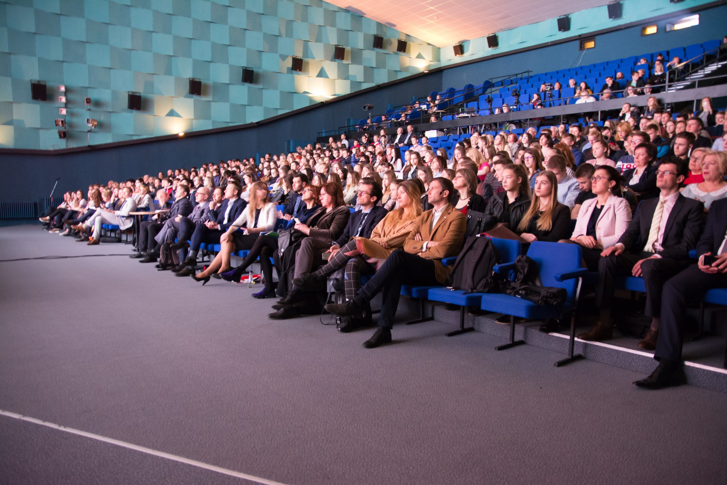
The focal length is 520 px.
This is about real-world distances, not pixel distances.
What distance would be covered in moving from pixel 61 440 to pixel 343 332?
176 cm

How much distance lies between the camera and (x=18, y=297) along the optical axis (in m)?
4.25

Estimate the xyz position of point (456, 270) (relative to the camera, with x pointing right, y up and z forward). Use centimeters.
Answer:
(57, -17, 322)

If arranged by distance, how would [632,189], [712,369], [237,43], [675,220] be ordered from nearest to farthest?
[712,369], [675,220], [632,189], [237,43]

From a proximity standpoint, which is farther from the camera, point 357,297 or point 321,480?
point 357,297

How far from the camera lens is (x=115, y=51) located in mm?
13219

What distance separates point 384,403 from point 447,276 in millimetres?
1340

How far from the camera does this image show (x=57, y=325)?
3.43m

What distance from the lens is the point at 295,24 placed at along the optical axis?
1581 cm

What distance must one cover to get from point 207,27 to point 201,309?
41.7 feet

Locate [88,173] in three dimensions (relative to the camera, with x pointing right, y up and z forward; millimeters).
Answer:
(-7086, 1763, 13438)

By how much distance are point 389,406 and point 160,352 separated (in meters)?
1.41

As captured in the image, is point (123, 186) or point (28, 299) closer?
point (28, 299)

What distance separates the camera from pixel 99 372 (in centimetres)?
255

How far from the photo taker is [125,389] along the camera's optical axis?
7.67ft

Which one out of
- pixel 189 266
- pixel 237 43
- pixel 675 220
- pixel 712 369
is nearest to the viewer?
pixel 712 369

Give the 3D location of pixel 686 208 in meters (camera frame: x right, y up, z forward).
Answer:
(1.79, 0.19, 2.88)

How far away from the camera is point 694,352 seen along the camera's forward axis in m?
2.59

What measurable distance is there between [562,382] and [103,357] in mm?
2347

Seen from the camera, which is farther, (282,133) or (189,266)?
(282,133)

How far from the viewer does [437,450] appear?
181 cm

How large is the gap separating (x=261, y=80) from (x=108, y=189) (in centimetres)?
626

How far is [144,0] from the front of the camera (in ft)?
44.2
